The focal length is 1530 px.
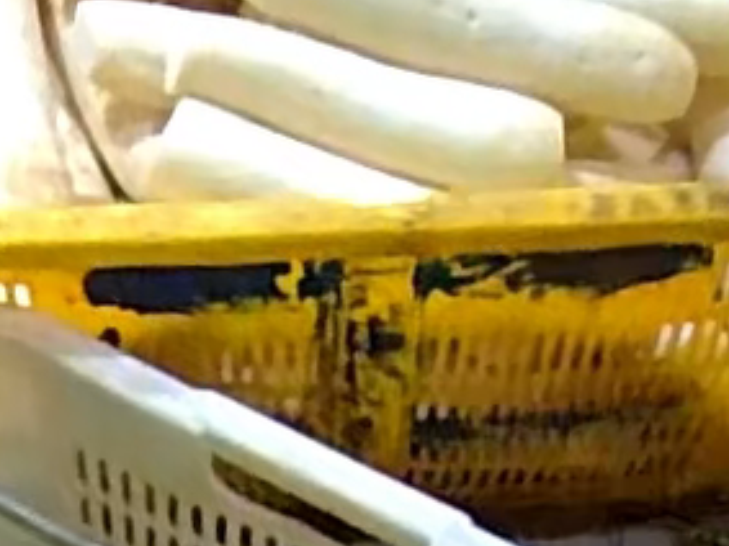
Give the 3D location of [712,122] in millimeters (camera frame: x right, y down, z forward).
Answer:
(197, -85, 900)

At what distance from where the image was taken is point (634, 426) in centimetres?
85.9

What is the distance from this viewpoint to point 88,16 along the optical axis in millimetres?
824

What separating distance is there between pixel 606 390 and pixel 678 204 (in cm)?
15.7

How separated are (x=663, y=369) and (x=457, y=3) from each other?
0.21m

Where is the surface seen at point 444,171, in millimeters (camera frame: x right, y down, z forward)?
(40, -51, 792)

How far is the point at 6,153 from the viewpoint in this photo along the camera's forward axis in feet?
2.60

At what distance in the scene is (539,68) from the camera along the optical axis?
0.80 meters

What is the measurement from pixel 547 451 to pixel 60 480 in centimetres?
28.3

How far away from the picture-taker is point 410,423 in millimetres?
831

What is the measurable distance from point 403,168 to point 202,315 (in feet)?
0.43

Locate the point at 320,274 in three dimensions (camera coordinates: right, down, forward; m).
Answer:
(-0.021, 0.001, 0.723)

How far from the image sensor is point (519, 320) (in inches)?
29.78

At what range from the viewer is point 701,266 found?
74.3 cm

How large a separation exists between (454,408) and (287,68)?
19.9 cm

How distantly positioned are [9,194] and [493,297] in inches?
10.05

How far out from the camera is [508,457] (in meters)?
0.88

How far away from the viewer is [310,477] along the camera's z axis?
0.67 m
